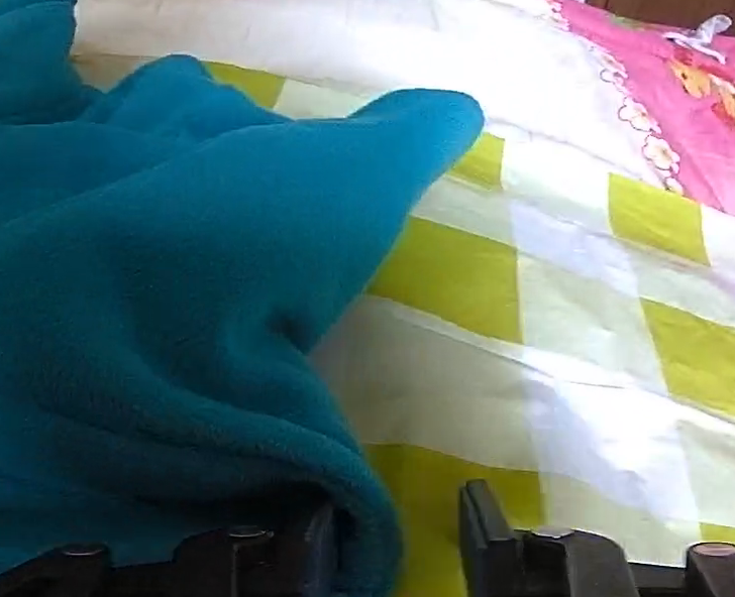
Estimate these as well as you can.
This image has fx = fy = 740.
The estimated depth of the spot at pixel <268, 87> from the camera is 13.7 inches.
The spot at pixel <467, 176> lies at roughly 13.0 inches from the camera.
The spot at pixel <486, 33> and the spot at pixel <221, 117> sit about 9.4 inches from each other.
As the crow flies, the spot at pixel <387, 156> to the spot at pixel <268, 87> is 7.9 inches.
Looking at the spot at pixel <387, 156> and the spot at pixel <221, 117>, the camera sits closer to the spot at pixel <387, 156>.
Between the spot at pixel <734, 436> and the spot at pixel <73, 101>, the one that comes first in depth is the spot at pixel <734, 436>.
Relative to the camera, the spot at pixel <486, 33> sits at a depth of 16.0 inches.
